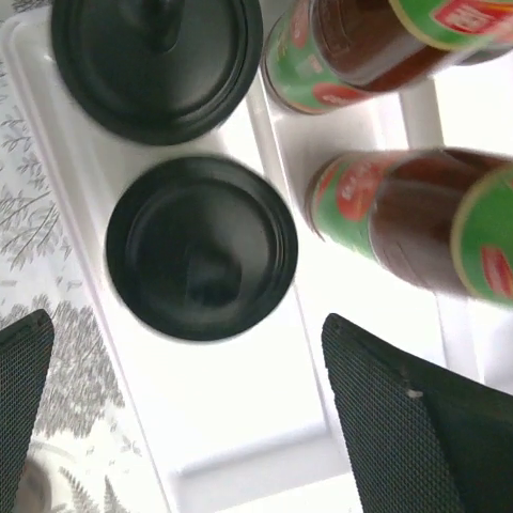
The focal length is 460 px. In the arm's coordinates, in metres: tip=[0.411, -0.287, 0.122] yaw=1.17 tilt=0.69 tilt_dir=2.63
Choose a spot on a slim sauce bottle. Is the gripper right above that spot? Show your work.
Slim sauce bottle: pixel (503, 230)
Going straight down, the gripper lands at: (188, 319)
Error right in the image ~ 0.076 m
Error up in the image ~ 0.033 m
Image right, in the arm's axes = (cos(yaw), sin(yaw)) = (cos(1.17), sin(1.17)) = (0.390, 0.921)
Image up, in the arm's axes = (-sin(yaw), cos(yaw)) = (-0.921, 0.390)
Move = error right * image right + error up * image up = 0.076 * (0.390, 0.921) + 0.033 * (-0.921, 0.390) = (-0.001, 0.083) m
Target = tip + move = (0.411, -0.287) + (-0.001, 0.083) = (0.410, -0.204) m
Distance to move = sqrt((-0.001)**2 + 0.083**2) = 0.083 m
Lined up (within 0.02 m)? 0.083 >= 0.02, so no
